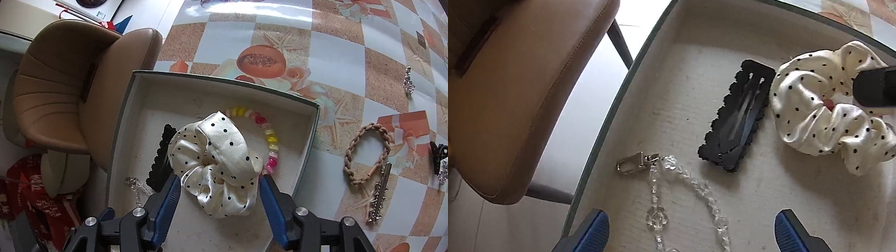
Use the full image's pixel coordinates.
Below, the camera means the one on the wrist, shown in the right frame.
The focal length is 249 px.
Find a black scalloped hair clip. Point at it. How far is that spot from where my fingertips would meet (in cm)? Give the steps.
Where the fingertips would meet: at (691, 210), depth ≈ 13.1 cm
Black scalloped hair clip: at (735, 120), depth ≈ 16.1 cm
Forward = object depth - fingertip depth = 16.1 - 13.1 = 3.0 cm
Right of the fingertips ≈ 2.9 cm
Down from the fingertips ≈ -5.1 cm
Straight-line distance = sqrt(forward^2 + right^2 + down^2) = sqrt(3.0^2 + 2.9^2 + (-5.1)^2) = 6.6 cm
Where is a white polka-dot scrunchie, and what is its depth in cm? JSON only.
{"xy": [818, 112], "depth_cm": 14.1}
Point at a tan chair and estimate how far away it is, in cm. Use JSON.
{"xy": [487, 80], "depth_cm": 35.8}
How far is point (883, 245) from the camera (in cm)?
13.2
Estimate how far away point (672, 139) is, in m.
0.166
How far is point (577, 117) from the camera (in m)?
0.825
